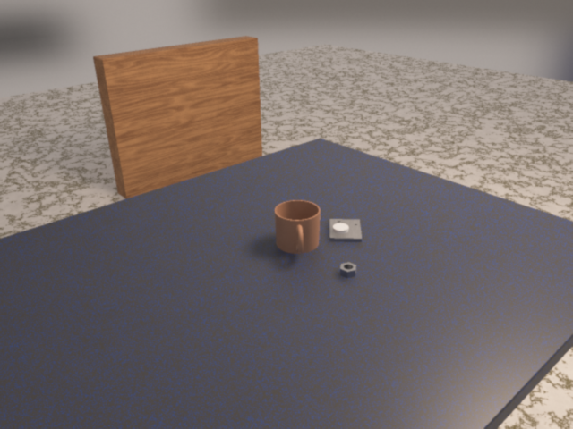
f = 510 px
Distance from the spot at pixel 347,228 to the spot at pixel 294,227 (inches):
5.0
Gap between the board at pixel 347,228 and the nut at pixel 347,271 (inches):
3.6
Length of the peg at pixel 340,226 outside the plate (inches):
0.3
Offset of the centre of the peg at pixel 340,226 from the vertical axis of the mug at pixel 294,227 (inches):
3.5
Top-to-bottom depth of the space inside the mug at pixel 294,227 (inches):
2.5
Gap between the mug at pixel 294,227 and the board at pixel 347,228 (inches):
0.8
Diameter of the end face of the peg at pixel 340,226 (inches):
1.2
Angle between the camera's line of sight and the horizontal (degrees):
27
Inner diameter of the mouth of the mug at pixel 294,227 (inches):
3.1
